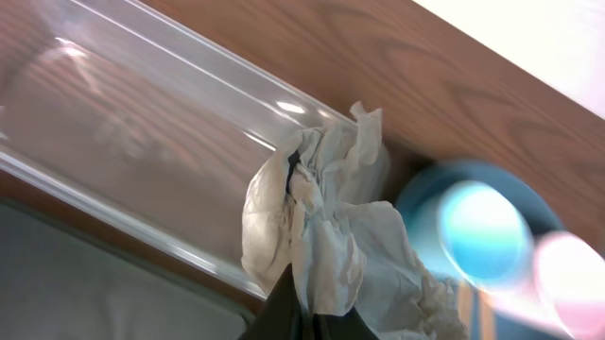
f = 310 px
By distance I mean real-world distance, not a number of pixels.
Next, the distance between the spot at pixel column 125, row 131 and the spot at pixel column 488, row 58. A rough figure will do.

Somewhere around 45 centimeters.

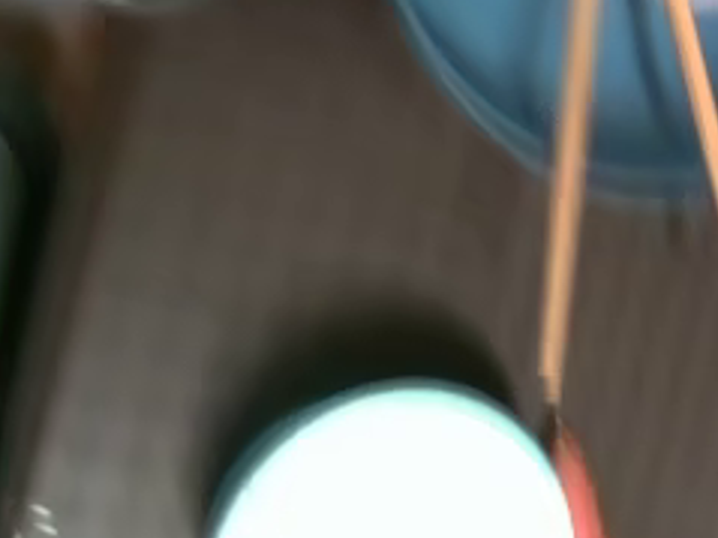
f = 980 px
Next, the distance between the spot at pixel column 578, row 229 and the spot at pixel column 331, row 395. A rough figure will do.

Somewhere around 11 centimeters.

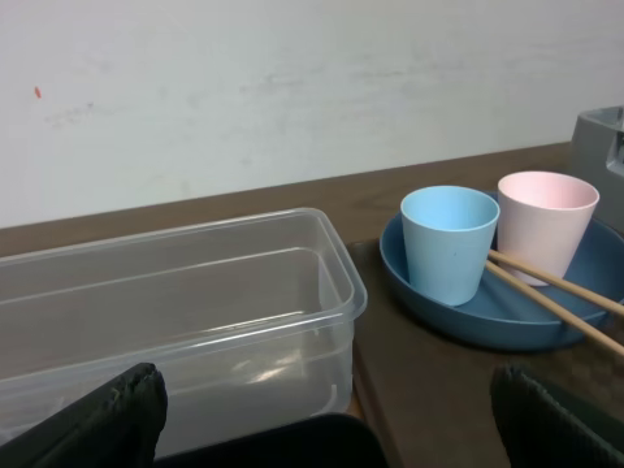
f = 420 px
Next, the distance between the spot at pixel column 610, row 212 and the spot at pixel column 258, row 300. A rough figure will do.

Somewhere around 39 centimeters.

